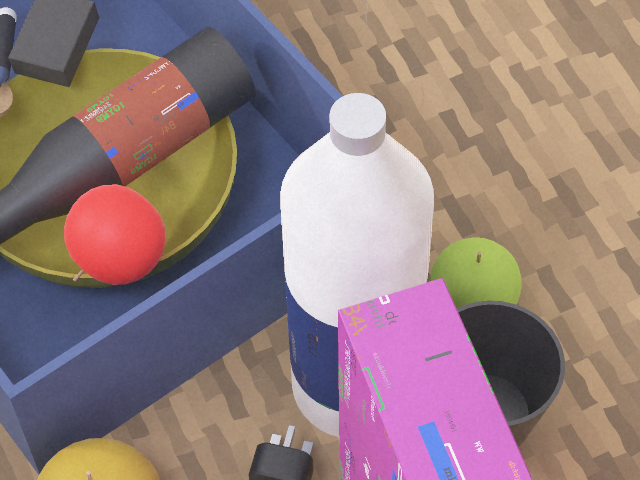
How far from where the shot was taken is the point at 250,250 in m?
1.07

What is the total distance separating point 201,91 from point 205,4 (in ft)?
0.40

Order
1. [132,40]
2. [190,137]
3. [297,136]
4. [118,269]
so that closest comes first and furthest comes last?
[118,269]
[190,137]
[297,136]
[132,40]

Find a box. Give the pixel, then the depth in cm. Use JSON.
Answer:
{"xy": [54, 40], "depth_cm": 118.6}

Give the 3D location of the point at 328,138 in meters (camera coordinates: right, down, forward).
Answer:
(0.005, -0.055, 0.900)

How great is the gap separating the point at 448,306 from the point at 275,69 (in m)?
0.38

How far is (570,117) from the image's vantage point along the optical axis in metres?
1.25

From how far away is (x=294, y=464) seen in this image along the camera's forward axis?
3.503 feet

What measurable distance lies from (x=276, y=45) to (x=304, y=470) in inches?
11.72

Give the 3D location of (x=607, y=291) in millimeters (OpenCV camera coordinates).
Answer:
(205, 37, 1175)

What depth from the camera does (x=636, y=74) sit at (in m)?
1.28

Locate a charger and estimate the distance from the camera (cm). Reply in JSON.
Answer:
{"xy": [282, 460], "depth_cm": 106.9}

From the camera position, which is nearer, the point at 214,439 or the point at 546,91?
the point at 214,439

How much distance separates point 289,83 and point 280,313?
16.3 cm

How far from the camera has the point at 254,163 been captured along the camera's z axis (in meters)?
1.23

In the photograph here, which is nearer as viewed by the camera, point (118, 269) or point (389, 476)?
point (389, 476)

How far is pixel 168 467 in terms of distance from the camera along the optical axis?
43.62 inches

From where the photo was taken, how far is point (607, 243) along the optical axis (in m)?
1.20

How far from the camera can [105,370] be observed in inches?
41.55
